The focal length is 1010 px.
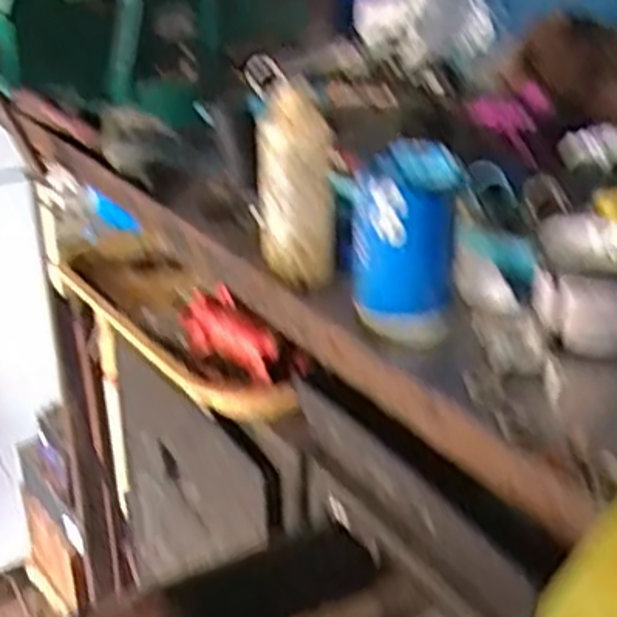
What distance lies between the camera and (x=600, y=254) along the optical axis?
547 millimetres

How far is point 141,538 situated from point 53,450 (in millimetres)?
504

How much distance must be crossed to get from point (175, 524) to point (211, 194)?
0.492 meters

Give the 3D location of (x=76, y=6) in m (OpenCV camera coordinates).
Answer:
(-0.211, -0.274, 0.903)

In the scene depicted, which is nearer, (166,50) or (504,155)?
(504,155)

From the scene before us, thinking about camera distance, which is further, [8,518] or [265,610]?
[8,518]

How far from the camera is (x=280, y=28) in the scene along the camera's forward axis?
3.969ft

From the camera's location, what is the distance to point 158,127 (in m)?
0.817

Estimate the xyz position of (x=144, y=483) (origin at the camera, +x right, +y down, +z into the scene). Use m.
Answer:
(-0.175, 0.186, 1.087)

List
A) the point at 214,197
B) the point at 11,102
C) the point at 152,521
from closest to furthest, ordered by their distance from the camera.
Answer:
the point at 214,197, the point at 11,102, the point at 152,521

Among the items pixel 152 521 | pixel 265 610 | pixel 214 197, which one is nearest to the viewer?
pixel 265 610

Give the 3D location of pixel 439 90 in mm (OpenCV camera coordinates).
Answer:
(112, -186, 860)

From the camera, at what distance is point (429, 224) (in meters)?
0.518

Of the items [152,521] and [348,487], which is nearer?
[348,487]

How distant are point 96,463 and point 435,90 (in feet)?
2.129

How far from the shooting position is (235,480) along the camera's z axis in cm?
107.2

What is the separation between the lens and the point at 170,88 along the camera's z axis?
1.015 meters

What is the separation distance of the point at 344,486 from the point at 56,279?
0.585 m

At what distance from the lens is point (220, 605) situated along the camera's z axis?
604 millimetres

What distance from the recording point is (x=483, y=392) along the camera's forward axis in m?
0.489

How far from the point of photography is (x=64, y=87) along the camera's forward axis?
0.939 m

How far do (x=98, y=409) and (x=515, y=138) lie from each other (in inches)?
24.27

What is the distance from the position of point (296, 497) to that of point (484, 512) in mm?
160
